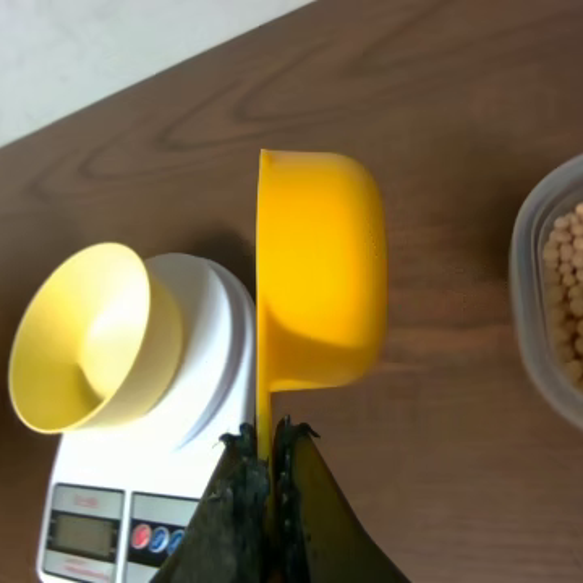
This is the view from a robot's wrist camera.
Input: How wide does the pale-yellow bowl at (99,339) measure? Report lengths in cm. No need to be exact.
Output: 11 cm
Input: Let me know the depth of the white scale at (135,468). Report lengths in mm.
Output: 323 mm
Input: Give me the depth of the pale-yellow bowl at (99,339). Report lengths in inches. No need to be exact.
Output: 14 in
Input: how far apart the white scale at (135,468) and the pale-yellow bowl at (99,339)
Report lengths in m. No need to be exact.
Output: 0.09 m
